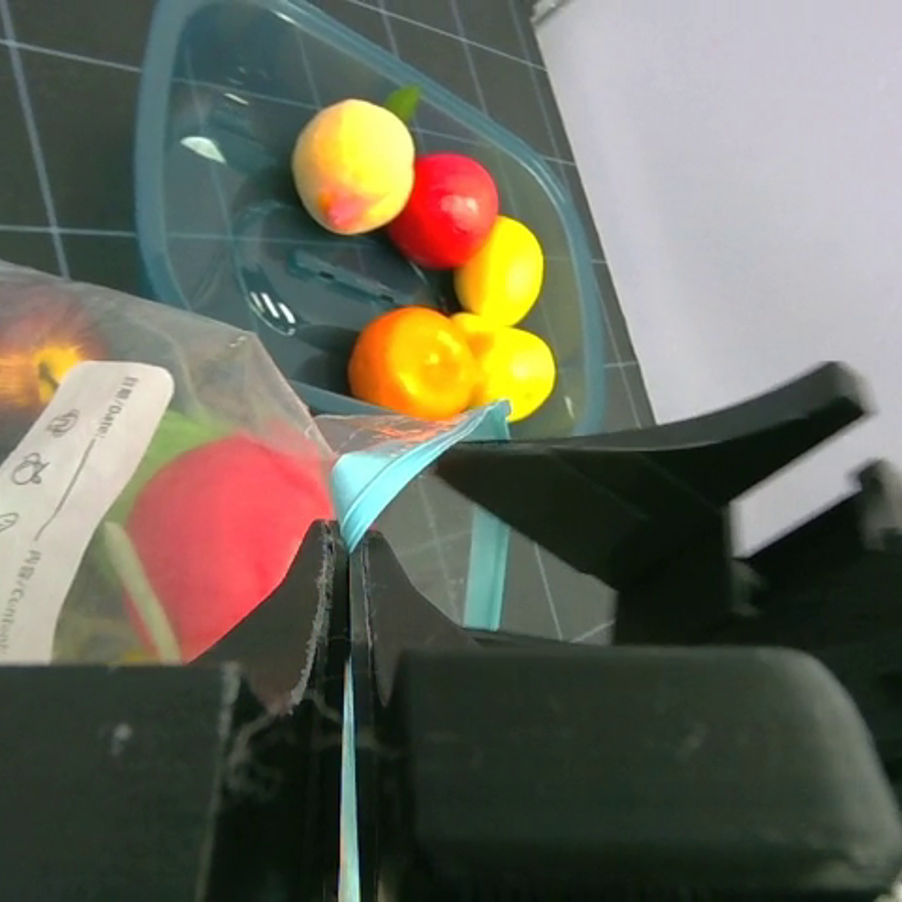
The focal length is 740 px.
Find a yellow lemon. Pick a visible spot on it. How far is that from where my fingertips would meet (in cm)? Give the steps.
Where the fingertips would meet: at (347, 545), depth ≈ 14.9 cm
Yellow lemon: at (498, 282), depth ≈ 54.4 cm
Forward = object depth − fingertip depth = 54.4 − 14.9 = 39.5 cm
Right of the fingertips ≈ 10.2 cm
Down from the fingertips ≈ -14.5 cm
Distance = √(forward² + right² + down²) = √(39.5² + 10.2² + (-14.5)²) = 43.3 cm
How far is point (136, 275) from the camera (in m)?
0.407
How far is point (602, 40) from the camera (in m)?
0.782
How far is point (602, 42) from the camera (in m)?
0.782
